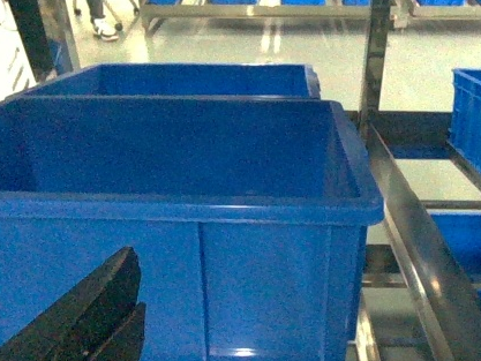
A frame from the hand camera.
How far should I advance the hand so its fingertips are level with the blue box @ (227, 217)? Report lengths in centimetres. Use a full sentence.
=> For the fingertips to be even with the blue box @ (227, 217), the arm must advance 18 cm.
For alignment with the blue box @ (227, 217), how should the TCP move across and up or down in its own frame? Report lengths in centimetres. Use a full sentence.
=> The alignment correction needed for the blue box @ (227, 217) in the gripper's own frame is 5 cm to the left and 14 cm down.
